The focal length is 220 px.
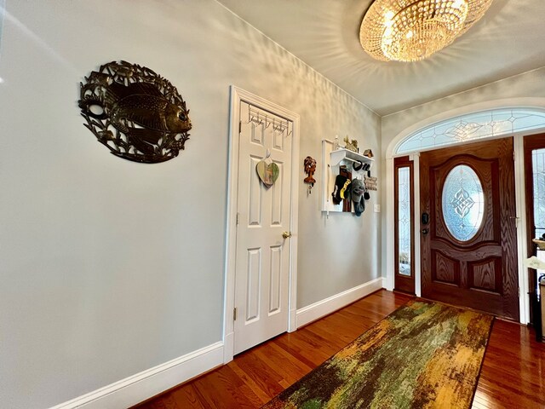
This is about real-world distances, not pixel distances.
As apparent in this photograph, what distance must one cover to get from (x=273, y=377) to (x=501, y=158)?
3391 millimetres

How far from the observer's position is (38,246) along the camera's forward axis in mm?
1063

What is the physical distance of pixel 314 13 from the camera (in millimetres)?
1745

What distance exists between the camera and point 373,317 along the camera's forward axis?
2486 mm

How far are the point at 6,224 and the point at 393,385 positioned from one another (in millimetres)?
2393

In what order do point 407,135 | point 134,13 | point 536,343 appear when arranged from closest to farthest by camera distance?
1. point 134,13
2. point 536,343
3. point 407,135

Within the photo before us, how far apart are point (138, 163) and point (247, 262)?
110cm

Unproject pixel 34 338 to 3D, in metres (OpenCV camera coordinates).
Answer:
(-1.15, 0.65, 1.05)

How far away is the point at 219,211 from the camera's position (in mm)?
1682

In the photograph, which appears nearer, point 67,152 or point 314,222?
point 67,152

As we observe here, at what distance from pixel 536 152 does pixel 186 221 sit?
12.0ft

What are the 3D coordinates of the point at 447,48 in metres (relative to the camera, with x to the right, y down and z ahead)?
(1.71, -1.52, 2.11)

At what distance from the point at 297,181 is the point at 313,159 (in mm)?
386

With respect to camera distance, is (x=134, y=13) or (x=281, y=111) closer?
(x=134, y=13)

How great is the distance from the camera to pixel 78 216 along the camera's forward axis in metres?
1.16

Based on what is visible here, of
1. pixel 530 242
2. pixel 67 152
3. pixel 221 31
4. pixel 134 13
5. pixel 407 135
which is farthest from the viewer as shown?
pixel 407 135

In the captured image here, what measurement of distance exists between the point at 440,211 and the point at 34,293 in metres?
3.98

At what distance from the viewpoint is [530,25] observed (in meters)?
1.80

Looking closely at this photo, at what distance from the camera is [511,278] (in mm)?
2477

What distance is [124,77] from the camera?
1.27 meters

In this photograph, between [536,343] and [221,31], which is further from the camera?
[536,343]

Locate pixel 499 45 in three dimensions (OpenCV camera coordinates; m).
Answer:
(2.13, -1.49, 2.03)

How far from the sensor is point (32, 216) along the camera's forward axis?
1.05m
